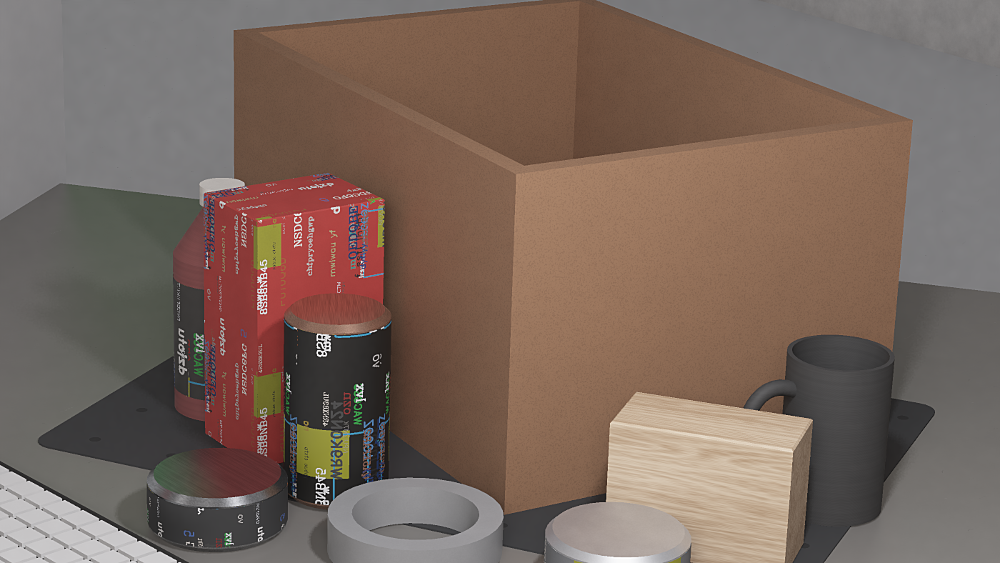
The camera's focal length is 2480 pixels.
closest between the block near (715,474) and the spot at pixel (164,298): the block near (715,474)
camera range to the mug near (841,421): 151 cm
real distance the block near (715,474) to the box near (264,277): 31 cm
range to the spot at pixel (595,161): 150 cm
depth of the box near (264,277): 155 cm
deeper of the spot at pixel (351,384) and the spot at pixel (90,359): the spot at pixel (90,359)
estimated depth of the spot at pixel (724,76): 177 cm
